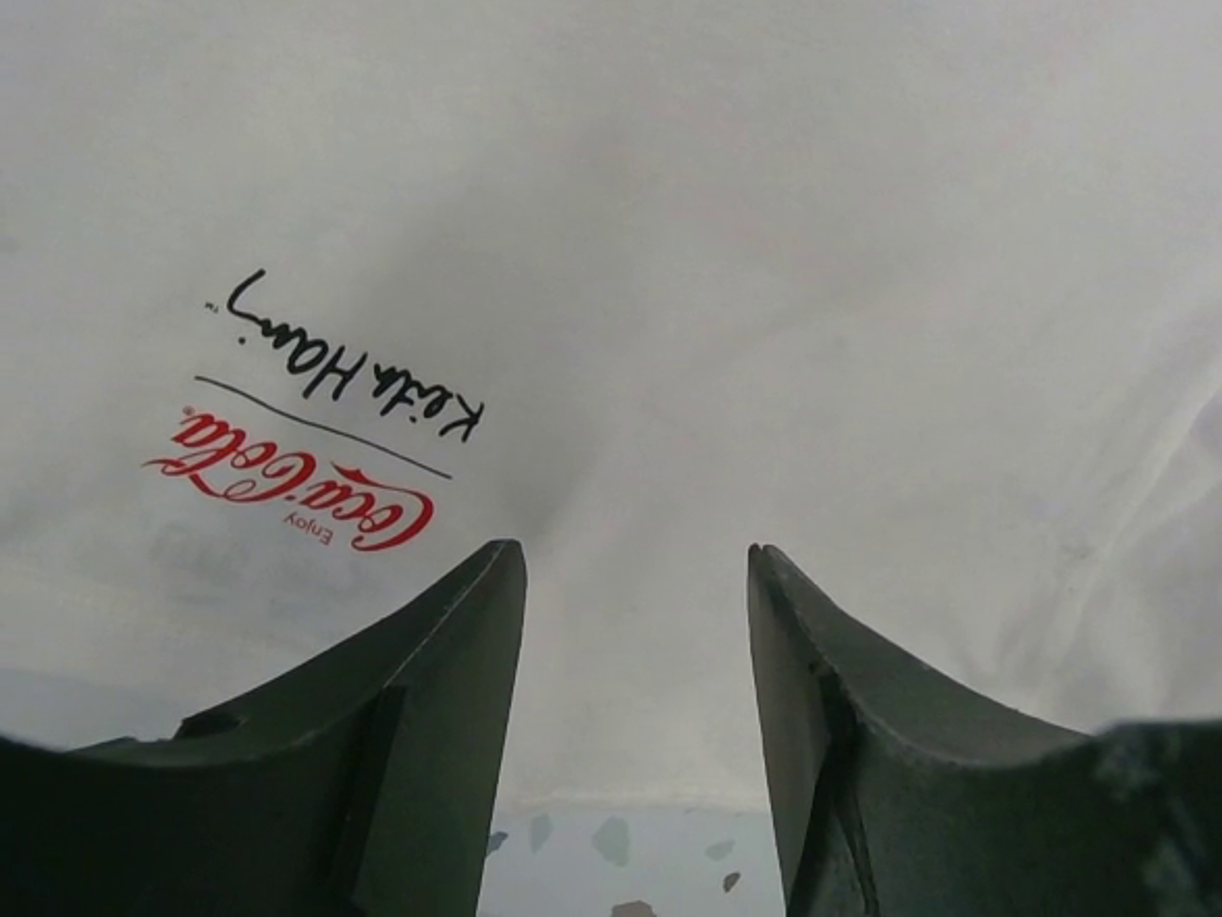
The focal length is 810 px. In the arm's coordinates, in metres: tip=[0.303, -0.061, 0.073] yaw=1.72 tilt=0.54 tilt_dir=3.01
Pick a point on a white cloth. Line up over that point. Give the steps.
White cloth: at (888, 250)
Going straight down, the gripper lands at: (601, 439)
Error right in the picture ≈ 0.074 m
Error up in the picture ≈ 0.047 m
Picture right, in the arm's axes = (cos(yaw), sin(yaw)) = (cos(1.72), sin(1.72)) = (-0.149, 0.989)
Picture up, in the arm's axes = (-sin(yaw), cos(yaw)) = (-0.989, -0.149)
Move = error right · picture right + error up · picture up = 0.074 · (-0.149, 0.989) + 0.047 · (-0.989, -0.149) = (-0.058, 0.066) m
Goal = tip + move = (0.303, -0.061) + (-0.058, 0.066) = (0.245, 0.005) m
Length of the move = √((-0.058)² + 0.066²) = 0.088 m
Lined up before moving (within 0.02 m)? 0.088 ≥ 0.02, so no
